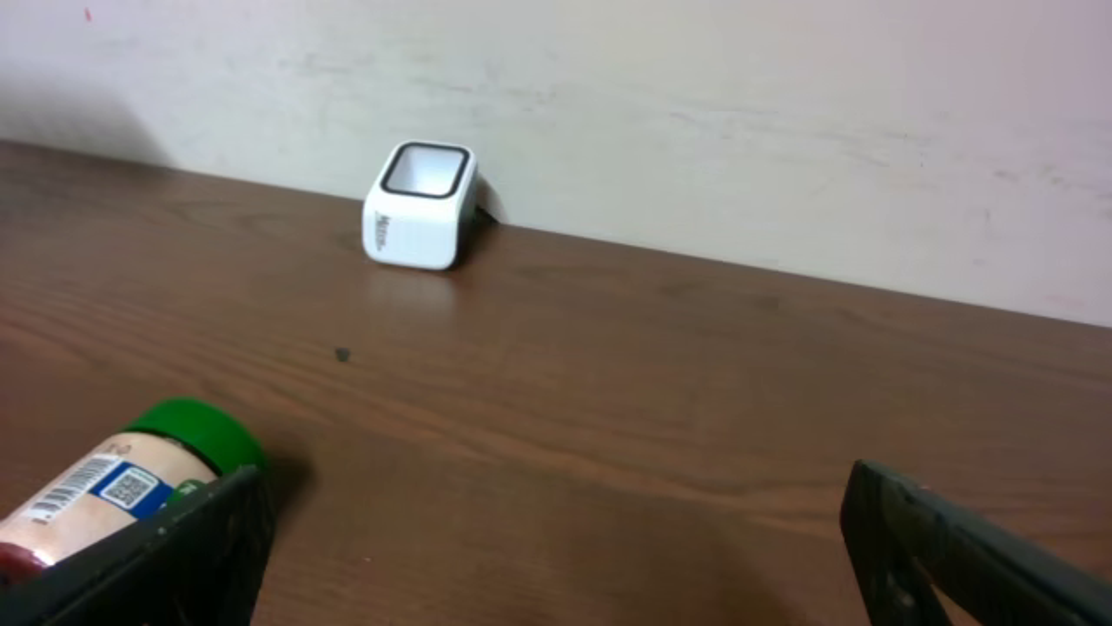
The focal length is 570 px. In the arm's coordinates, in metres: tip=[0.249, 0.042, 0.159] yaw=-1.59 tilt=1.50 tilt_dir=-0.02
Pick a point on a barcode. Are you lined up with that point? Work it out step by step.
Barcode: at (79, 480)
Going straight down, the gripper lands: below the image
Offset right in the image ≈ -0.173 m
Offset up in the image ≈ 0.085 m
Image right, in the arm's axes = (cos(yaw), sin(yaw)) = (cos(-1.59), sin(-1.59)) = (-0.019, -1.000)
Image up, in the arm's axes = (-sin(yaw), cos(yaw)) = (1.000, -0.019)
Move = offset right * image right + offset up * image up = -0.173 * (-0.019, -1.000) + 0.085 * (1.000, -0.019) = (0.088, 0.171) m
Target = tip + move = (0.249, 0.042) + (0.088, 0.171) = (0.337, 0.213) m
Length of the move = sqrt(0.088^2 + 0.171^2) = 0.192 m
Lined up (within 0.02 m)? 0.192 >= 0.02, so no
